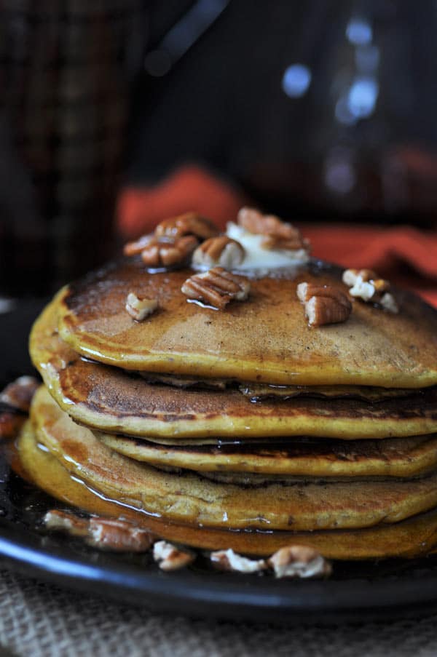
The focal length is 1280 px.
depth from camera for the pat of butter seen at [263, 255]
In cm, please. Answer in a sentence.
The pat of butter seen at [263, 255] sits 36.2 cm from the camera.

